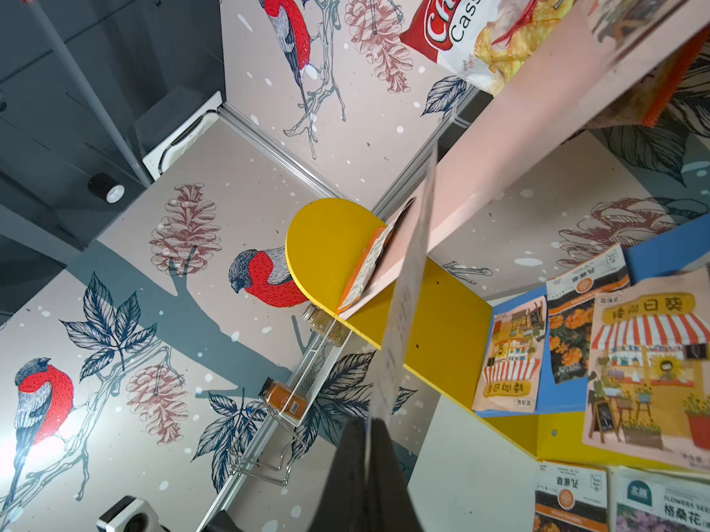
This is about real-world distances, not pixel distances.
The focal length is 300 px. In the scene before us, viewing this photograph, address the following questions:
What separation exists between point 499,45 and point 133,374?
0.879 metres

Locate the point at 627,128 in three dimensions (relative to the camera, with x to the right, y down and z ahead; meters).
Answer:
(0.415, -0.196, 0.443)

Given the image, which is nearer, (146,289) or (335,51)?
(335,51)

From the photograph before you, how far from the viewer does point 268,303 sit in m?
0.813

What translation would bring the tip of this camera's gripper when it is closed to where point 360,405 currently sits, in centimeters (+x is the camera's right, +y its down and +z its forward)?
(1.3, 30.4, 72.1)

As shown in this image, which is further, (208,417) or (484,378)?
(208,417)

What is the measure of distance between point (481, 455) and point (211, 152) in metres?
0.963

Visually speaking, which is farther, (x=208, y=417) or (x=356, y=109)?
(x=208, y=417)

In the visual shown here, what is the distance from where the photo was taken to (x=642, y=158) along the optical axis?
459mm

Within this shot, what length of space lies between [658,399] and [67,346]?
0.986 m

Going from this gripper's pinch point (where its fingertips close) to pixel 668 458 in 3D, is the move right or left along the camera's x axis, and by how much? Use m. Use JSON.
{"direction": "right", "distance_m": 0.263}

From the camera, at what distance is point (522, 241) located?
70.3 centimetres

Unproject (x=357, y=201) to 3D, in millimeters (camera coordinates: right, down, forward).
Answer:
(9, -182, 907)

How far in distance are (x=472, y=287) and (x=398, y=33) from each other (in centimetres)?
68.1

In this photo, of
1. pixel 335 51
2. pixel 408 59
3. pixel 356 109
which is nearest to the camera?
pixel 408 59

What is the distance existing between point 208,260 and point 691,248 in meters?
0.889

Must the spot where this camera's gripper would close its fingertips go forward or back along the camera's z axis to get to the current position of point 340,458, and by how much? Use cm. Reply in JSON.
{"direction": "back", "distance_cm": 1.9}

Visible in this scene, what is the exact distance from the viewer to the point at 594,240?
598 millimetres

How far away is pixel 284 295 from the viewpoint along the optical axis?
83.0 cm

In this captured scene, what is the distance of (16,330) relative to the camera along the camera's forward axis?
641 millimetres

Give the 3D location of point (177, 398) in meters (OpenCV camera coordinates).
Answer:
(-0.409, 0.286, 0.701)

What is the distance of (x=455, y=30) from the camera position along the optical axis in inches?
14.26

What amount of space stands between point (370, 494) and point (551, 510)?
0.542 metres

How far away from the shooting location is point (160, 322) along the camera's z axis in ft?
2.384

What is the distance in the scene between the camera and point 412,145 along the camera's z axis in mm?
660

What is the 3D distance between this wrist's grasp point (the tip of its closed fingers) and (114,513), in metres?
0.361

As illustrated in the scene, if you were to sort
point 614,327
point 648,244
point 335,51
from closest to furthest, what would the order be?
point 614,327 → point 648,244 → point 335,51
